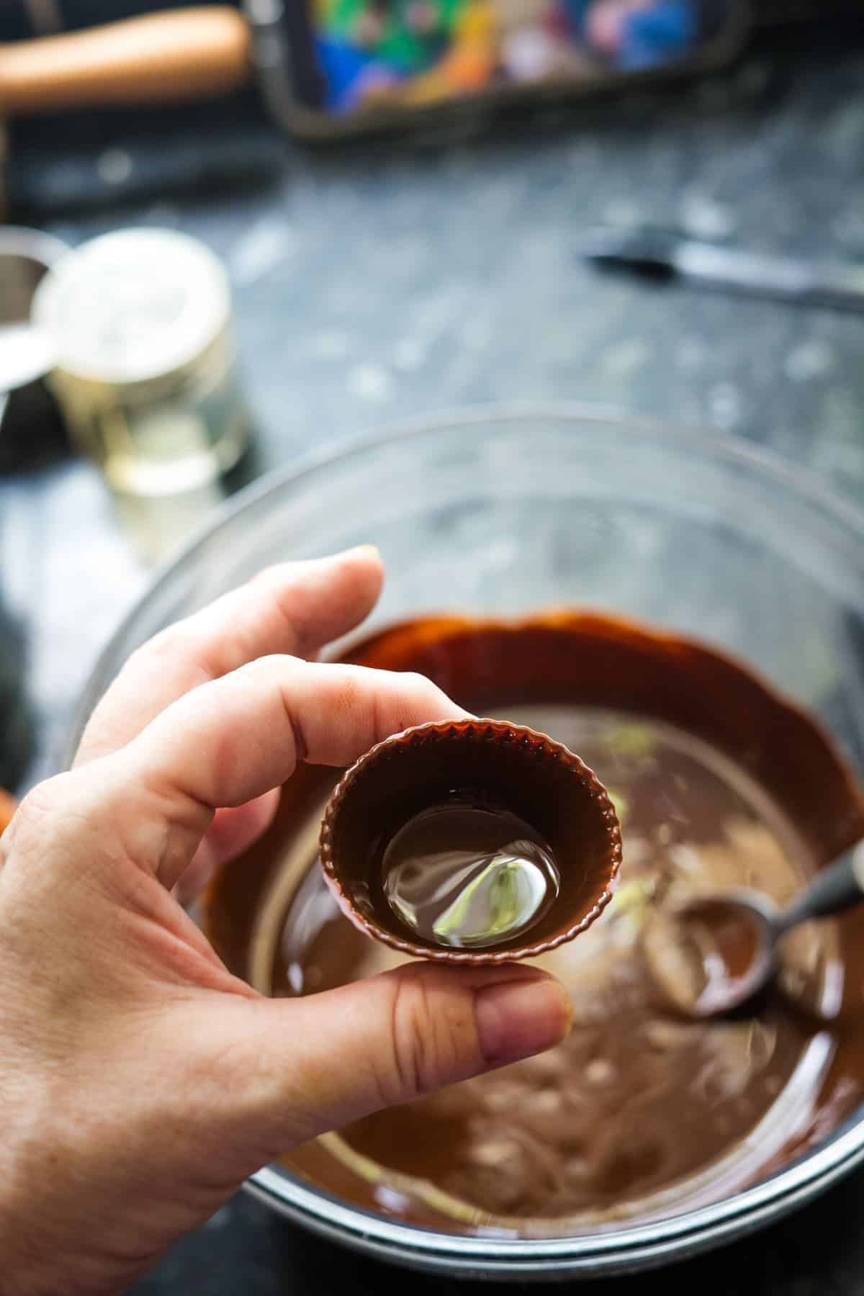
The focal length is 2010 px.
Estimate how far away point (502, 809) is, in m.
0.310
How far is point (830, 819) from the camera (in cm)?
37.9
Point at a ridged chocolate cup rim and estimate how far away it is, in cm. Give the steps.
Position in the image: (491, 735)
Opposite edges: (320, 852), (618, 821)
Size in the image = sqrt((618 - 320)^2 + (852 - 821)^2) = 300 px
Physical size ≈ 4.2 cm
Depth = focal length * physical size / size in the image = 2010 * 4.2 / 300 = 28.1 cm
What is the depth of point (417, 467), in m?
0.394
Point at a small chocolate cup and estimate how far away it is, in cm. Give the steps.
Position in the image: (502, 784)
Opposite edges: (325, 818), (618, 834)
Size in the image = sqrt((618 - 325)^2 + (834 - 818)^2) = 293 px
Physical size ≈ 4.3 cm
Depth = focal length * physical size / size in the image = 2010 * 4.3 / 293 = 29.5 cm
